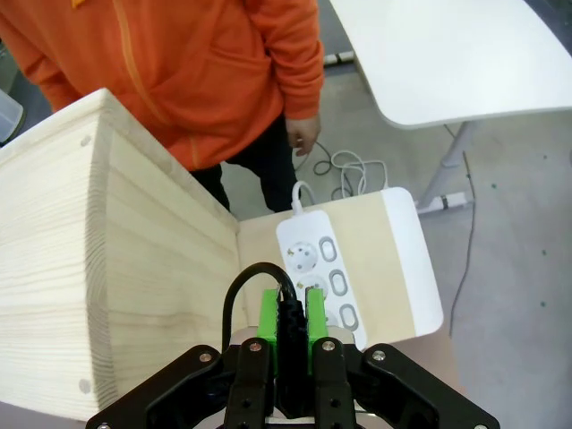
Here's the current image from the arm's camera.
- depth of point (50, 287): 14cm
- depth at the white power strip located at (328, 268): 37cm
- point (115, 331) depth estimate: 15cm
